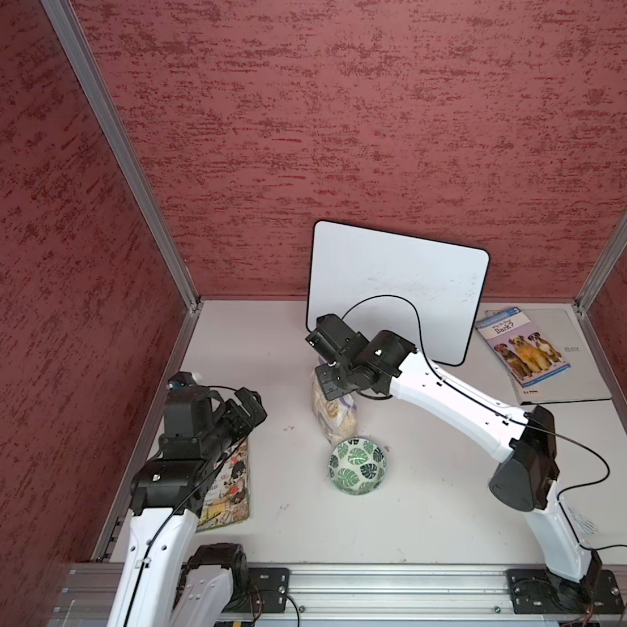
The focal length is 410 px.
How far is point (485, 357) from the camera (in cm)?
109.7
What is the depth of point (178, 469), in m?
0.51
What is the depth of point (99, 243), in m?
0.85
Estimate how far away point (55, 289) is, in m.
0.73
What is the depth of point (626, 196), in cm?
100.9
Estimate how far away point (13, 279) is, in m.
0.64
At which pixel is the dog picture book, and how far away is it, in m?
(532, 358), 1.076 m
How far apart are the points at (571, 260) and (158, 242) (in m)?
1.13
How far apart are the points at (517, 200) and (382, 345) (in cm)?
65.8
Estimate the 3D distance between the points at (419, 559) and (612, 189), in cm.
95.4
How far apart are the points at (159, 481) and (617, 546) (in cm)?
70.1
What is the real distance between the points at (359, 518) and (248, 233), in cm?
75.9
